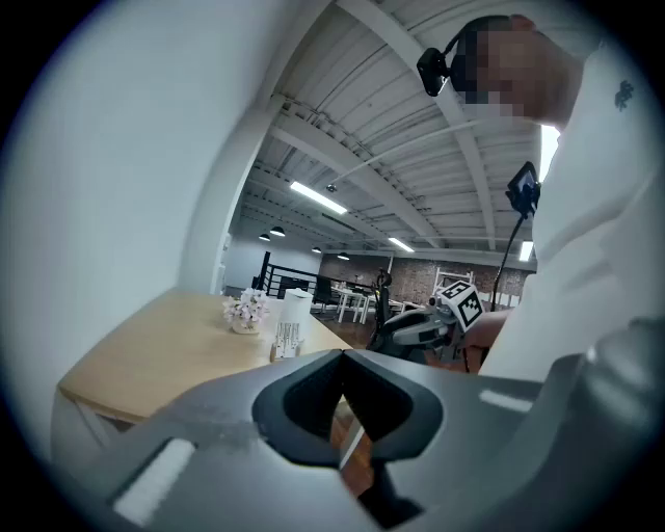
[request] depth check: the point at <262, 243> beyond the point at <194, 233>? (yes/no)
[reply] yes
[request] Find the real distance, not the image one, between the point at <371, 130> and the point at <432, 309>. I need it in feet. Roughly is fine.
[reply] It's about 8 ft.
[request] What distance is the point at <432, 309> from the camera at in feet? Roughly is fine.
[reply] I'd estimate 1 ft.
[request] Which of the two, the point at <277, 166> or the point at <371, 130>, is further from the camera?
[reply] the point at <277, 166>
